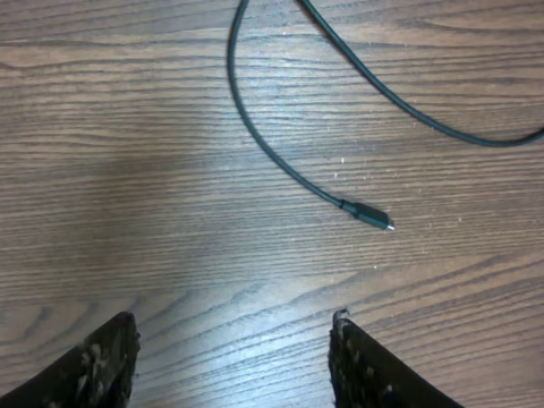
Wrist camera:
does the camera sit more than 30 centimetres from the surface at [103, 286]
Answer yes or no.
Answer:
no
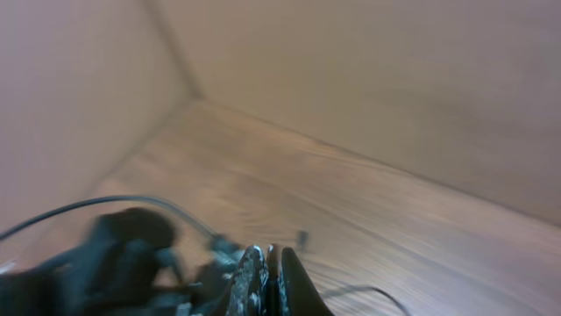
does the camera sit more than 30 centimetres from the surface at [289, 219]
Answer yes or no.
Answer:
yes
